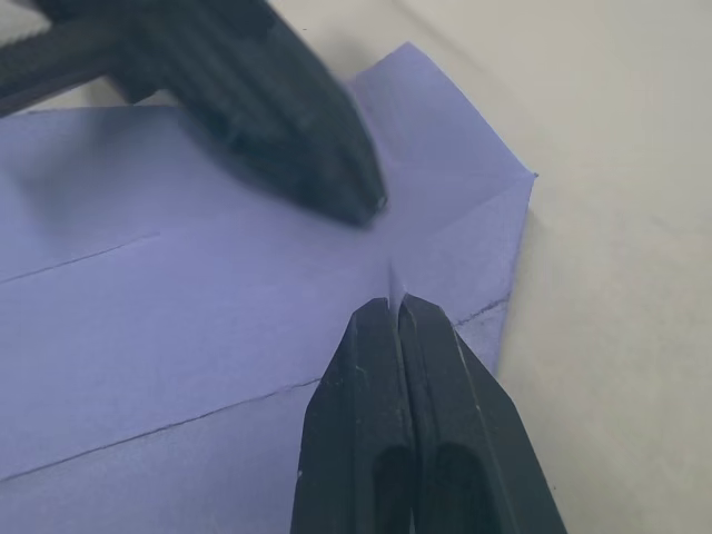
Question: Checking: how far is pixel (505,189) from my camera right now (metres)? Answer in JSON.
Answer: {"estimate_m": 0.123}

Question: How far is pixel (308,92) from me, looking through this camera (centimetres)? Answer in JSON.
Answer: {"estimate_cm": 10.6}

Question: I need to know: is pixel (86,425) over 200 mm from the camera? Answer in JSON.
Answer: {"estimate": false}

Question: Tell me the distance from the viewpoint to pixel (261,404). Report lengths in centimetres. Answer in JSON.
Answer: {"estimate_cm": 9.0}

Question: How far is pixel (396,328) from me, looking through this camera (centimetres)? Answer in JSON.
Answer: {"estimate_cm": 7.8}

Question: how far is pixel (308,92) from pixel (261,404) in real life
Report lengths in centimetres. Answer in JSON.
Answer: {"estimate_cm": 7.3}

